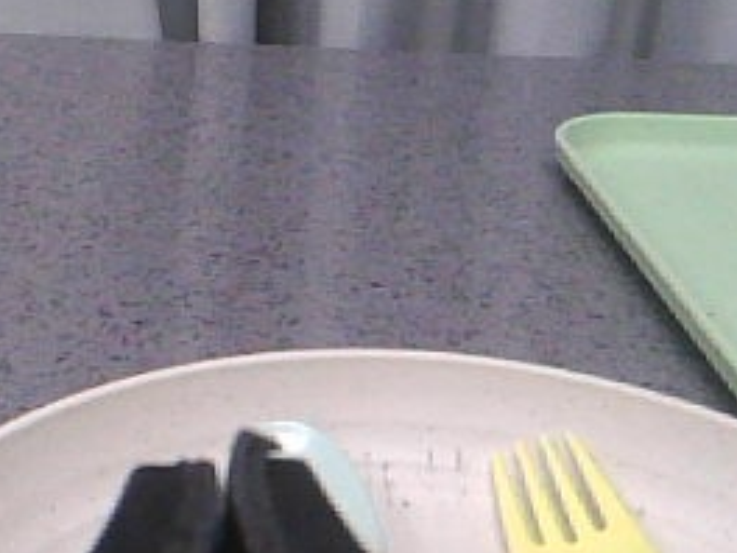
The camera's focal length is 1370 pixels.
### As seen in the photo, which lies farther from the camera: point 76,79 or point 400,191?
point 76,79

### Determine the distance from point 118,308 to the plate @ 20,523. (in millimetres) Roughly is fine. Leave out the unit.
124

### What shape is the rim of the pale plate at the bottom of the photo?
The plate's visible rim is curved, like part of a circle or oval.

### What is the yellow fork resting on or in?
The yellow fork is on the pale plate.

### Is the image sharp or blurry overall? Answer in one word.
Blurry

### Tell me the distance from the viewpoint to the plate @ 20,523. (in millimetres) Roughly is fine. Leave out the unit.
245

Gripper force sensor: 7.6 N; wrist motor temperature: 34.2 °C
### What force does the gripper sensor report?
7.6 N

